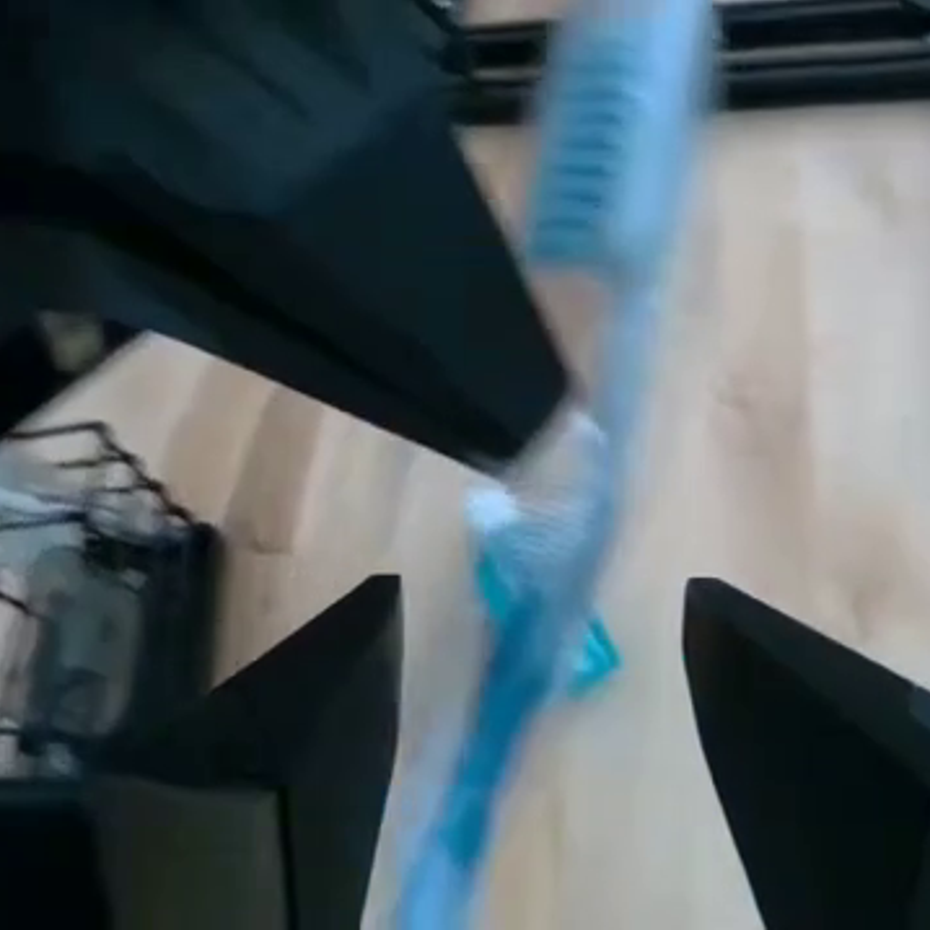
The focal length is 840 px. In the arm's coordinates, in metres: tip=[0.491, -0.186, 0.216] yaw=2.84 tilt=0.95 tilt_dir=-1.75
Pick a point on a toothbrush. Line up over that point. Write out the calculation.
Toothbrush: pixel (628, 71)
Where the gripper would land: (544, 609)
Error right in the image ~ 0.016 m
Error up in the image ~ 0.044 m
Image right, in the arm's axes = (cos(yaw), sin(yaw)) = (cos(2.84), sin(2.84)) = (-0.955, 0.297)
Image up, in the arm's axes = (-sin(yaw), cos(yaw)) = (-0.297, -0.955)
Move = error right * image right + error up * image up = 0.016 * (-0.955, 0.297) + 0.044 * (-0.297, -0.955) = (-0.028, -0.037) m
Target = tip + move = (0.491, -0.186) + (-0.028, -0.037) = (0.463, -0.223) m
Length of the move = sqrt((-0.028)**2 + (-0.037)**2) = 0.046 m
Lined up before the move (within 0.02 m)? 0.046 >= 0.02, so no
